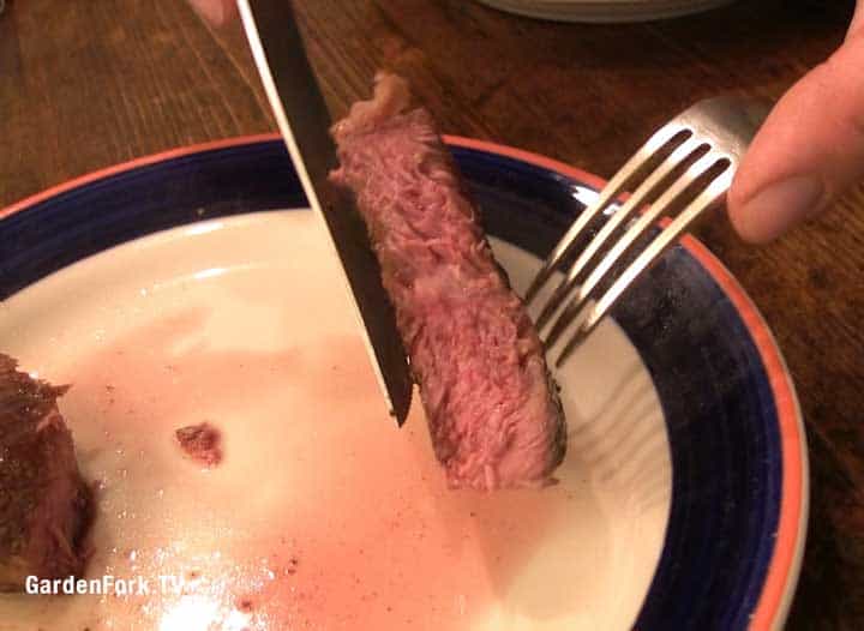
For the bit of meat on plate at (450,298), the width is 0.9 in.
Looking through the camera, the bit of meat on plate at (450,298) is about 11.0 in away.
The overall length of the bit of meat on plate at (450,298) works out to 3.6 in.
